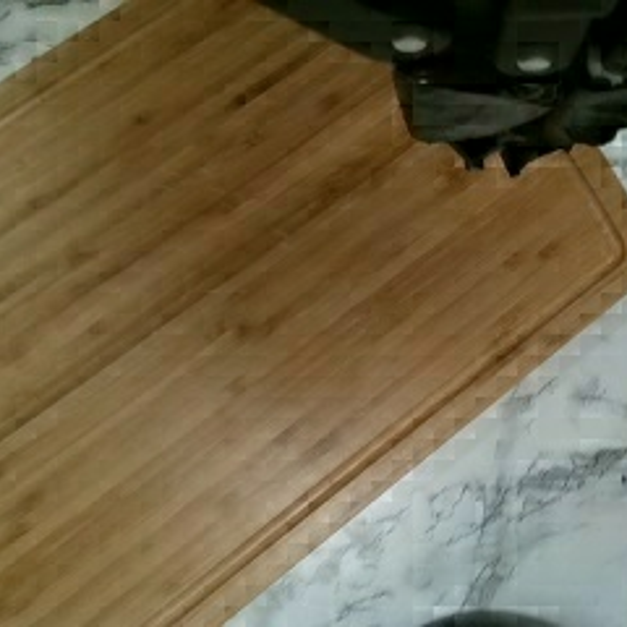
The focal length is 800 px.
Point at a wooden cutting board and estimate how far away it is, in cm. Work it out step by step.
Pixel: (168, 299)
Edge pixels: (41, 60), (344, 521)
Size in pixels = sqrt((344 - 41)^2 + (521 - 60)^2) = 552 px
True size: about 29.3 cm
Depth = focal length * true size / size in pixels = 800 * 29.3 / 552 = 42.5 cm
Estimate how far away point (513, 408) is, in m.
0.425
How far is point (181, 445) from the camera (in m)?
0.402
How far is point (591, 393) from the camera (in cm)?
43.1
